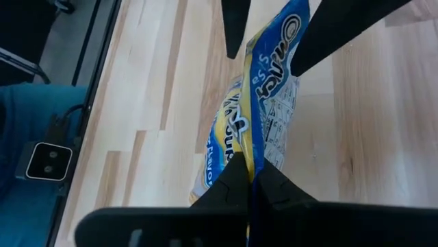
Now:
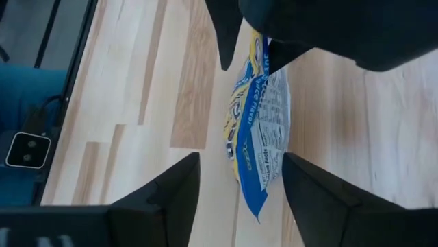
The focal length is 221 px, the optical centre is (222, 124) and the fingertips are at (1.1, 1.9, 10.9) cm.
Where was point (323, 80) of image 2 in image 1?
[380, 66]
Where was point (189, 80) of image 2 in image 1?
[215, 77]
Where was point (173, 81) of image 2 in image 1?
[197, 80]
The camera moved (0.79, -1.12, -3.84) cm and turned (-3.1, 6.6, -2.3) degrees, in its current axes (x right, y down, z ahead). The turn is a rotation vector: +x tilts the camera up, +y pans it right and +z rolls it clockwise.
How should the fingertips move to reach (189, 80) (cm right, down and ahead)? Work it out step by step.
Match in image 1: (215, 77)
Lens distortion: small
With the camera's turn undone = (215, 77) rotated by (3.1, -6.6, 2.3) degrees = (191, 63)
Disparity in y = 63 − 80 = -17 px
Pixels from centre = 63 − 124 = -61 px
Depth = (focal length × move down − pixels from centre × move ahead) ÷ disparity = (221 × (-1.12) − (-61) × (-3.84)) ÷ (-17) = (-247.52 − 234.24) ÷ (-17) = -481.76 ÷ (-17) = 28.3 cm
Right of the camera = (x − centre x) × depth ÷ focal length = (189 − 222) × 28.3 ÷ 221 = -4.2 cm
Down from the camera = (y − centre y) × depth ÷ focal length = (80 − 124) × 28.3 ÷ 221 = -5.6 cm
Offset = (right, down, depth) − fingertips = (-4.2, -5.6, 28.3) − (1.1, 1.9, 10.9) = (-5.3, -7.5, 17.4) cm
Between the fingers? no
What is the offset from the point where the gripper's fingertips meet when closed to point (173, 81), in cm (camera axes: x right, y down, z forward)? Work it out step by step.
Match in image 1: (197, 80)
Lens distortion: small
With the camera's turn undone = (197, 80) rotated by (3.1, -6.6, 2.3) degrees = (172, 65)
Disparity in y = 65 − 81 = -16 px
Pixels from centre = 65 − 124 = -59 px
Depth = (focal length × move down − pixels from centre × move ahead) ÷ disparity = (221 × (-1.12) − (-59) × (-3.84)) ÷ (-16) = (-247.52 − 226.56) ÷ (-16) = -474.08 ÷ (-16) = 29.6 cm
Right of the camera = (x − centre x) × depth ÷ focal length = (173 − 222) × 29.6 ÷ 221 = -6.6 cm
Down from the camera = (y − centre y) × depth ÷ focal length = (81 − 124) × 29.6 ÷ 221 = -5.8 cm
Offset = (right, down, depth) − fingertips = (-6.6, -5.8, 29.6) − (1.1, 1.9, 10.9) = (-7.7, -7.7, 18.7) cm
Between the fingers? no
